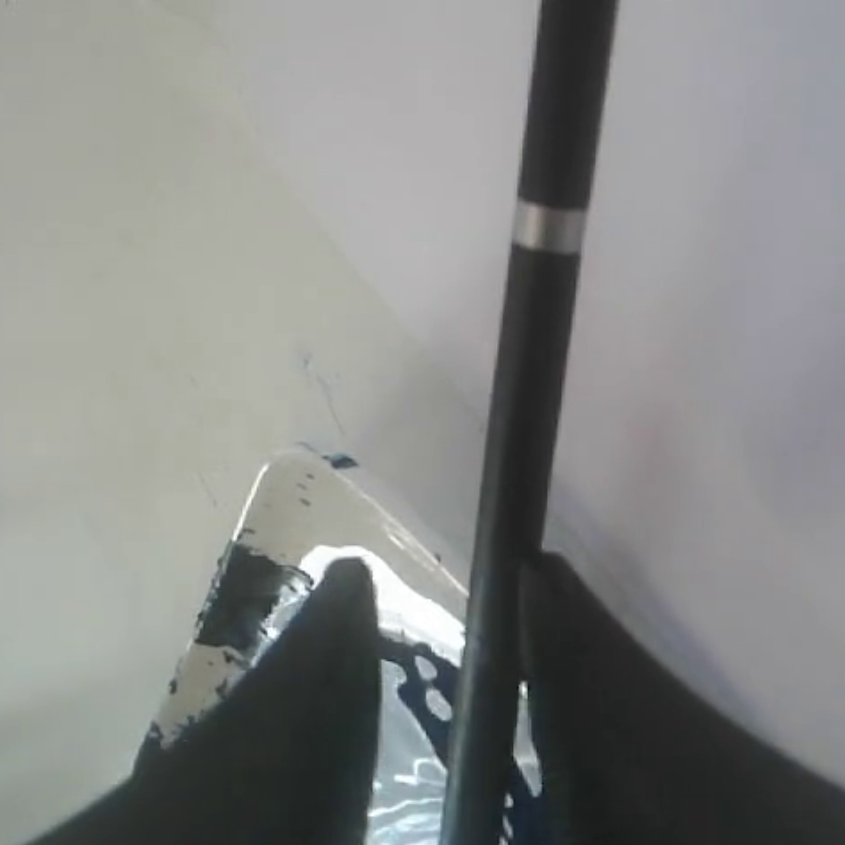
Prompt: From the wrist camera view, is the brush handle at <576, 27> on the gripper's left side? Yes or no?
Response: no

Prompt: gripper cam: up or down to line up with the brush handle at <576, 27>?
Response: up

